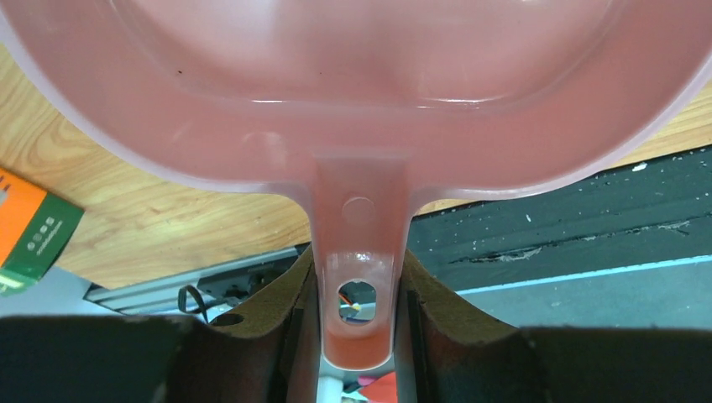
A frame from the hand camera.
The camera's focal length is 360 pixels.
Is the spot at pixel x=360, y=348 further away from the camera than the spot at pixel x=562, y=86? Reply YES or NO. YES
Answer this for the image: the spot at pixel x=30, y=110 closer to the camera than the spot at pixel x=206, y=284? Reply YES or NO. YES
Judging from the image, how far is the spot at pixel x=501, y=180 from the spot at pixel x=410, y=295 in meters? 0.039
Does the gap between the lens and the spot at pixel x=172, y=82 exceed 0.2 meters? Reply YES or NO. NO
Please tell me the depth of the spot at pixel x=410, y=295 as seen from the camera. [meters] 0.099
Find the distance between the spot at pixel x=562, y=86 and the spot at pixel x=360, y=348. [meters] 0.097
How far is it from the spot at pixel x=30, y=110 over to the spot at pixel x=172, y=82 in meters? 0.201
